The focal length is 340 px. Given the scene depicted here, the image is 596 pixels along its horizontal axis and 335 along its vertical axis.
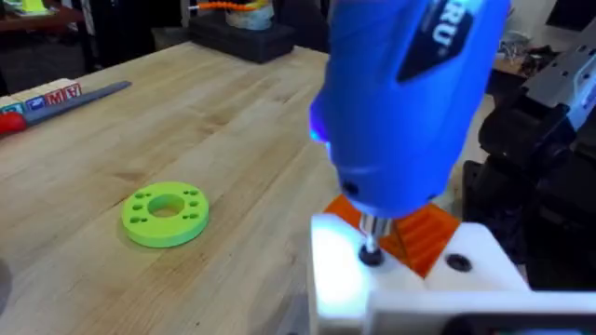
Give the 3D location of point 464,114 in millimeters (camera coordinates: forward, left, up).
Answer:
(93, -46, 15)

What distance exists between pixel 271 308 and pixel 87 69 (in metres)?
2.739

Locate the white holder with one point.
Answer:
(410, 285)

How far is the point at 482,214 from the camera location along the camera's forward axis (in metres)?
0.431

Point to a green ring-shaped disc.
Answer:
(165, 214)

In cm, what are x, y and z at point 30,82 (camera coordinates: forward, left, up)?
(228.1, 178.4, 59.7)

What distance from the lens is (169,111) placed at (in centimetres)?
57.7

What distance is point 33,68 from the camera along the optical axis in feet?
8.034

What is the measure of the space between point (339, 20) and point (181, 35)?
236.9 cm

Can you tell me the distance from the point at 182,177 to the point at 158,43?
7.070 feet

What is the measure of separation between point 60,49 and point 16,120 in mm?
2946

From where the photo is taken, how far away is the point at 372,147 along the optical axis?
0.092 meters

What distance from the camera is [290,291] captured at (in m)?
0.324

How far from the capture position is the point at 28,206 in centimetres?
36.9

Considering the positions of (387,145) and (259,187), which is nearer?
(387,145)

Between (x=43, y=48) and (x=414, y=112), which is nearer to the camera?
(x=414, y=112)

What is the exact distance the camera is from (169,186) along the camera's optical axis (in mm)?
393

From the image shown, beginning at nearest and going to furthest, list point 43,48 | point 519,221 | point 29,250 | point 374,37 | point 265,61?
point 374,37
point 29,250
point 519,221
point 265,61
point 43,48

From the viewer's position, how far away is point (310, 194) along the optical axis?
0.444 meters
